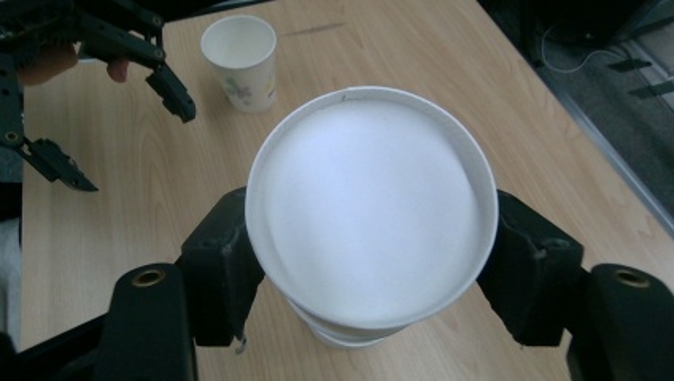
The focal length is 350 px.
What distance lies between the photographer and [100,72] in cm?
41.3

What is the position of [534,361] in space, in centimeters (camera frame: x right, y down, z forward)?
(16.9, 14.6, 29.2)

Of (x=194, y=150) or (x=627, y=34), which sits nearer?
(x=194, y=150)

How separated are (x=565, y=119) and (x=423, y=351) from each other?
31.9 cm

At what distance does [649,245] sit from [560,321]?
1.246 feet

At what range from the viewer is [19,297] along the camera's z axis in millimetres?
310

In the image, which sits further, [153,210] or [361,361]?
[153,210]

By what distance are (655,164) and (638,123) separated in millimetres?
172

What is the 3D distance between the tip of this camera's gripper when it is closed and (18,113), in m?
0.200

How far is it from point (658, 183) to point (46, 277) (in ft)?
5.095

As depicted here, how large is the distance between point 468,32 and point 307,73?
0.753ft

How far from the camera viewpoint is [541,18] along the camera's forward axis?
56.91 inches

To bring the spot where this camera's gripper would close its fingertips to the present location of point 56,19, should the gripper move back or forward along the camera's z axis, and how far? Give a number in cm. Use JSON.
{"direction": "forward", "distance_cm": 8.6}

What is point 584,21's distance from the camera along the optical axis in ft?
4.485

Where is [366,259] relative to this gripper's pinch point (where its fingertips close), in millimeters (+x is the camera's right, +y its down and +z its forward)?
(-3, 8, -42)

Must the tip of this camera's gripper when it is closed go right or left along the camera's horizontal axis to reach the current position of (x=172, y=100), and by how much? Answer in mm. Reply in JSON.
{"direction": "left", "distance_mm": 129}

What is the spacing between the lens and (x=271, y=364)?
0.935 ft

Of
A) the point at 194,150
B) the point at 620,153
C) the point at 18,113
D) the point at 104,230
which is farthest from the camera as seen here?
the point at 620,153

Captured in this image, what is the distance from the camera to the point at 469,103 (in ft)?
1.351

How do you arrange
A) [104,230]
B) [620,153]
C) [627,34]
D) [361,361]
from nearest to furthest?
[361,361]
[104,230]
[620,153]
[627,34]

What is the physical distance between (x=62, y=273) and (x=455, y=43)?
509 mm

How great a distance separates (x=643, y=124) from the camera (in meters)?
1.230

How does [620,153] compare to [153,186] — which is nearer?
[153,186]

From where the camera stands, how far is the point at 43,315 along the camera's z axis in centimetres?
29.6

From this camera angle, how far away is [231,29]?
35.4cm

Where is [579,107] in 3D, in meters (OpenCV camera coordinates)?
(0.887, -0.303, 1.252)

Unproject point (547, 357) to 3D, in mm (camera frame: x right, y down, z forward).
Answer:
(181, 144, 293)
